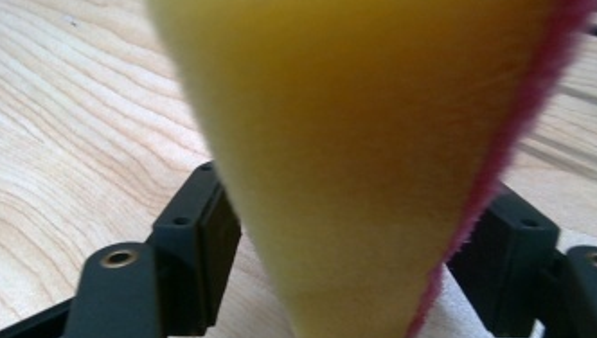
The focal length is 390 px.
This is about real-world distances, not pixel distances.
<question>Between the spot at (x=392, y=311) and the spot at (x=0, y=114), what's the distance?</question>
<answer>about 20.0 cm</answer>
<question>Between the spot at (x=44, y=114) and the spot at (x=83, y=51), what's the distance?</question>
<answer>about 4.5 cm</answer>
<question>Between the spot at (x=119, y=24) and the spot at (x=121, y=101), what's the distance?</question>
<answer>about 6.6 cm</answer>
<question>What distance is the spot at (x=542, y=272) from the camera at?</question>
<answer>about 7.0 cm</answer>
